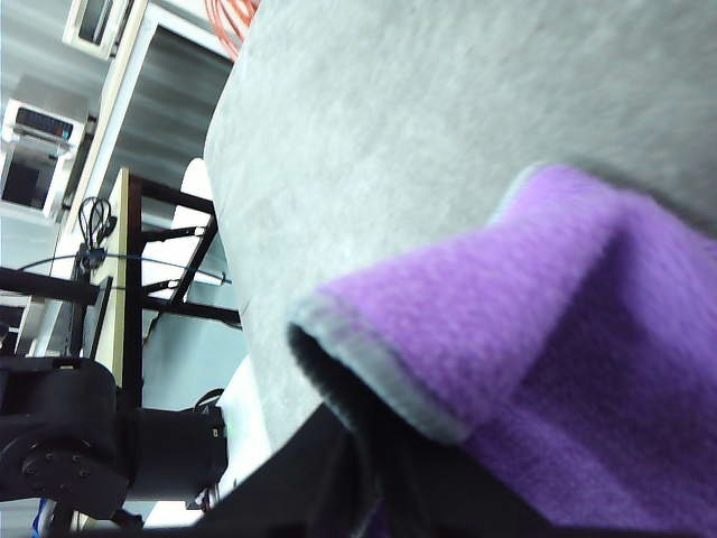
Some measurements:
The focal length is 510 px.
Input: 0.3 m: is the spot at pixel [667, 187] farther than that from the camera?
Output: No.
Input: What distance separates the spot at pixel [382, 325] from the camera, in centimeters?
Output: 8.1
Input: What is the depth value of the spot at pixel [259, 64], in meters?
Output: 0.499
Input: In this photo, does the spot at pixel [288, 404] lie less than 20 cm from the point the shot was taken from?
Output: No.
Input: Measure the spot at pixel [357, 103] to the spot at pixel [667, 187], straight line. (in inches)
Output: 8.2
